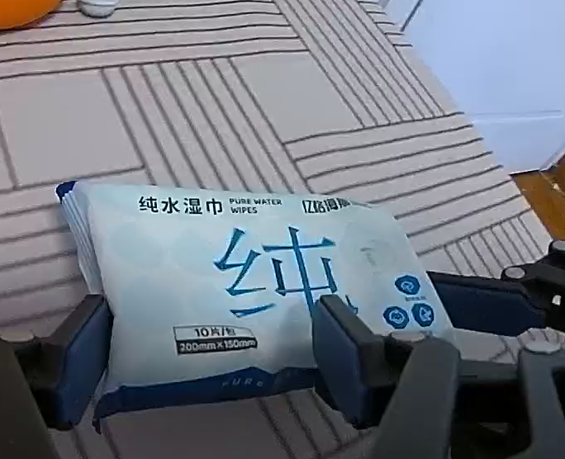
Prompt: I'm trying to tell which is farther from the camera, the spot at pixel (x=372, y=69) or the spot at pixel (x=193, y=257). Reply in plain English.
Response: As for the spot at pixel (x=372, y=69) and the spot at pixel (x=193, y=257), the farther away is the spot at pixel (x=372, y=69).

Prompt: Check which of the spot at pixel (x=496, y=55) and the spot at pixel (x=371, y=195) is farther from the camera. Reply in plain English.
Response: Between the spot at pixel (x=496, y=55) and the spot at pixel (x=371, y=195), the greater distance from the camera belongs to the spot at pixel (x=496, y=55).

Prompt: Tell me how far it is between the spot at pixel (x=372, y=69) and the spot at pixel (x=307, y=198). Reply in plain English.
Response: From the spot at pixel (x=372, y=69) to the spot at pixel (x=307, y=198) it is 17.9 centimeters.

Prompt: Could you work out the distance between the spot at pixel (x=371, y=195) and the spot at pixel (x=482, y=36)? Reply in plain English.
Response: The Euclidean distance from the spot at pixel (x=371, y=195) to the spot at pixel (x=482, y=36) measures 71.9 centimeters.

